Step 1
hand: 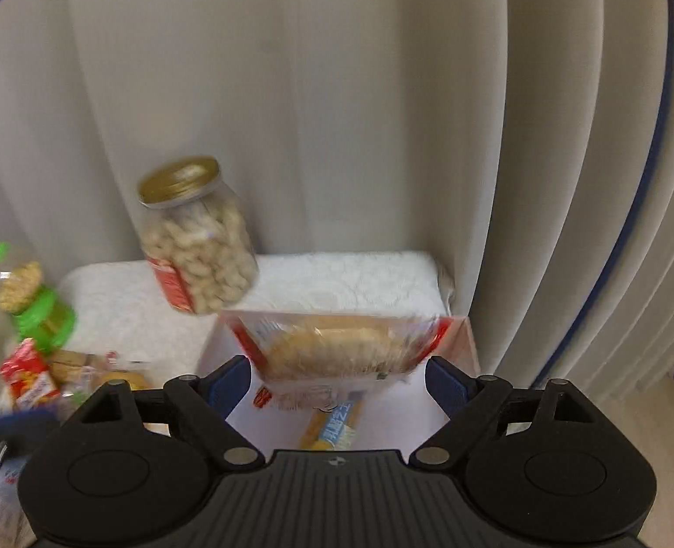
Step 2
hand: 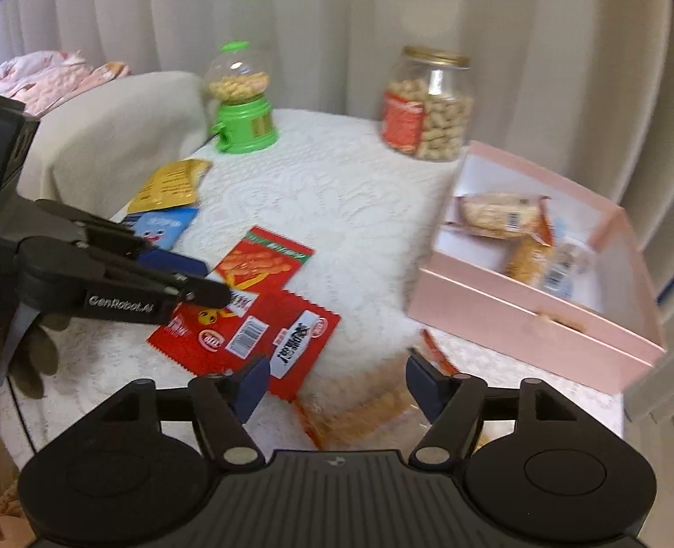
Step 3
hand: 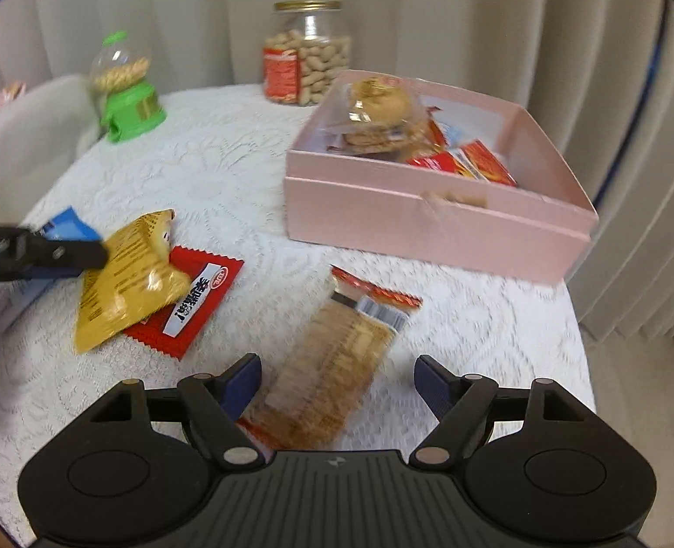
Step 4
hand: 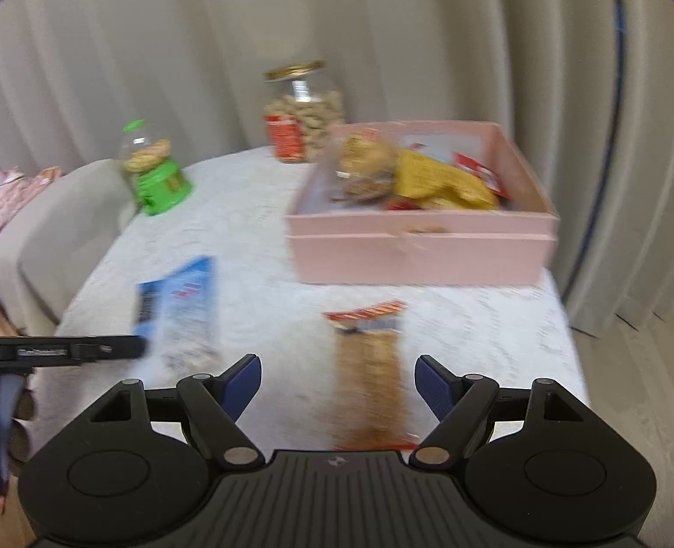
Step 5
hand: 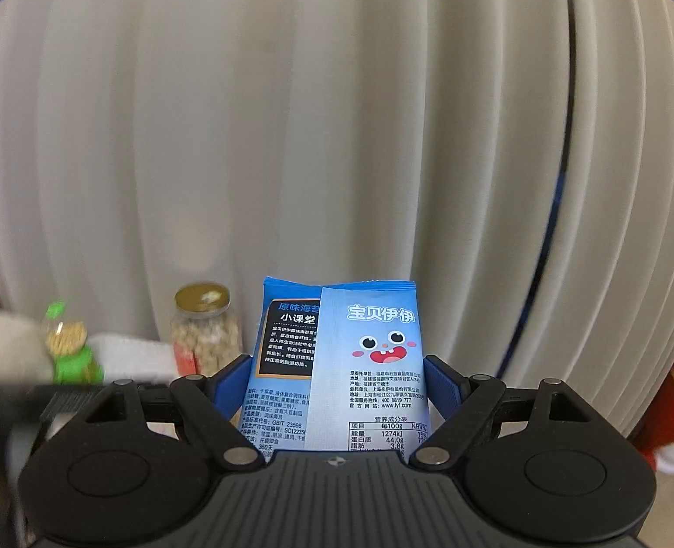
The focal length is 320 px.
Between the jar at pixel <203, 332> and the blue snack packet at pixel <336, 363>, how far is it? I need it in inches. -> 15.4 inches
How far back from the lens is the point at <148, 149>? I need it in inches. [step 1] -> 12.2 inches
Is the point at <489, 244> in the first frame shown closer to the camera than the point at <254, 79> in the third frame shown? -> Yes
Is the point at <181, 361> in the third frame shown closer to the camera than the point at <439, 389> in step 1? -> No
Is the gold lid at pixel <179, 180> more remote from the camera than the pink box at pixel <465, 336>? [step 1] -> Yes
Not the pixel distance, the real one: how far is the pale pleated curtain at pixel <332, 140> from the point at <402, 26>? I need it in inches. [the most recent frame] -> 7.6 inches
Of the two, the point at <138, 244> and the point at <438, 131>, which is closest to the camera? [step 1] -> The point at <438, 131>
